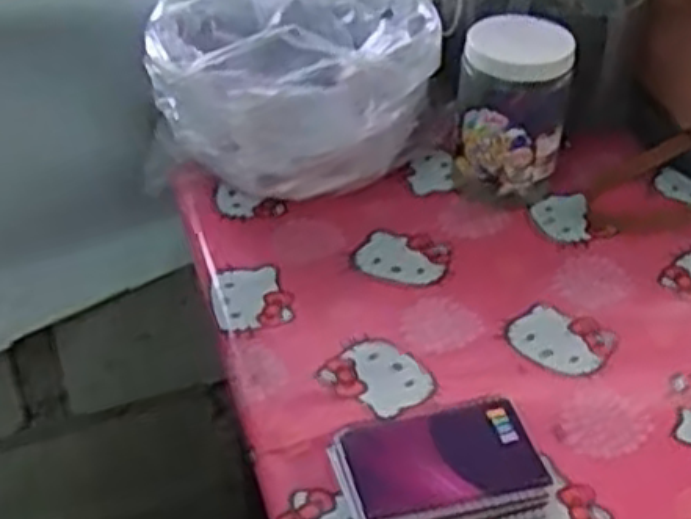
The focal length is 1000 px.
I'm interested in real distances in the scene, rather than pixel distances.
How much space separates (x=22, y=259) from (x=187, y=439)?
36.7cm

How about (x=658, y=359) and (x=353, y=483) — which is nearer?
(x=353, y=483)

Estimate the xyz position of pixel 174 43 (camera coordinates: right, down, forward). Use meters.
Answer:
(-0.160, -0.202, 0.926)

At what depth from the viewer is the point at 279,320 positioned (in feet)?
2.766

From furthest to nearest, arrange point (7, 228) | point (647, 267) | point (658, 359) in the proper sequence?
point (7, 228), point (647, 267), point (658, 359)

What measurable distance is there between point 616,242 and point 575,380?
0.183 m

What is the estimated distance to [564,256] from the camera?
90.1 centimetres

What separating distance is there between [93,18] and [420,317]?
0.448 metres

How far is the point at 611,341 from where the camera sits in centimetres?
81.9

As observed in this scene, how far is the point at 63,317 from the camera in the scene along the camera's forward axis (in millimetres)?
1133

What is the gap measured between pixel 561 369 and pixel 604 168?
0.278 meters

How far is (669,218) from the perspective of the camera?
944 mm

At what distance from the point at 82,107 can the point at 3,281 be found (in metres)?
0.213

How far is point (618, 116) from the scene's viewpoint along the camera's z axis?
105.9cm

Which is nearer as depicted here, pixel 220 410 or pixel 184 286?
pixel 184 286

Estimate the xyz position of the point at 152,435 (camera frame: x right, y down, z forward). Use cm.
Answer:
(-25.4, 23.0, 132.5)

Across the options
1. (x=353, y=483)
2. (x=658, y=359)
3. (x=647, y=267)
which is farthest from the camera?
(x=647, y=267)

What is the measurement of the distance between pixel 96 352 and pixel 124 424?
14.5cm

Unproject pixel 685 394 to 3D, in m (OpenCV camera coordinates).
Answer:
(0.262, 0.103, 0.783)

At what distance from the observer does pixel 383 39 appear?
0.931 meters

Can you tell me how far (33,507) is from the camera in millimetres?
1326

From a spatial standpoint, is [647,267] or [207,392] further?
[207,392]

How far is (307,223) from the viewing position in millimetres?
943
